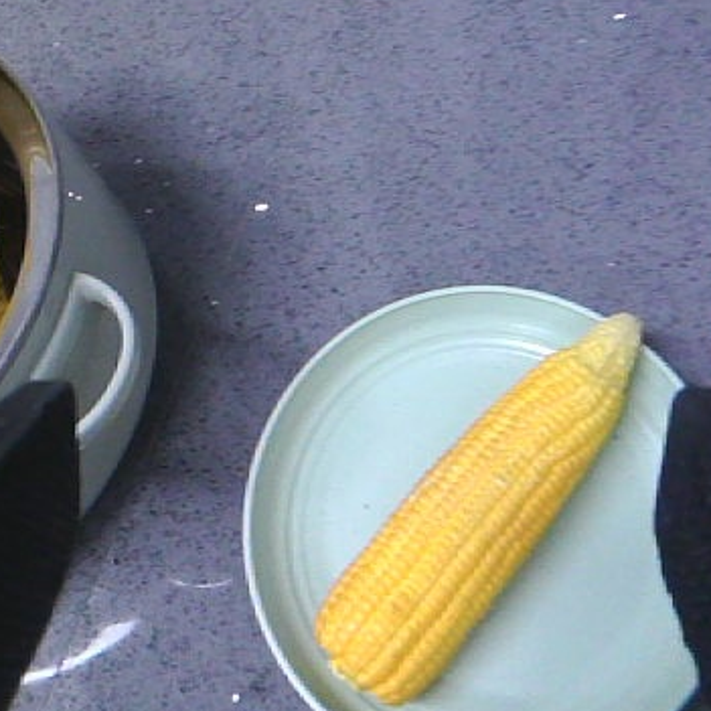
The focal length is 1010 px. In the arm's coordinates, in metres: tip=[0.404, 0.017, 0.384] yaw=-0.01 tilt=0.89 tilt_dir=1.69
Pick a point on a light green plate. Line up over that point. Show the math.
Light green plate: pixel (576, 645)
Where the gripper would land: (489, 677)
Error right in the picture ≈ 0.034 m
Error up in the picture ≈ 0.011 m
Picture right, in the arm's axes = (cos(yaw), sin(yaw)) = (cos(-0.01), sin(-0.01)) = (1.000, -0.010)
Picture up, in the arm's axes = (-sin(yaw), cos(yaw)) = (0.010, 1.000)
Move = error right × picture right + error up × picture up = 0.034 × (1.000, -0.010) + 0.011 × (0.010, 1.000) = (0.034, 0.011) m
New position = tip + move = (0.404, 0.017) + (0.034, 0.011) = (0.438, 0.028) m
Distance to move = √(0.034² + 0.011²) = 0.036 m
Lined up before moving (within 0.02 m)? 0.036 ≥ 0.02, so no
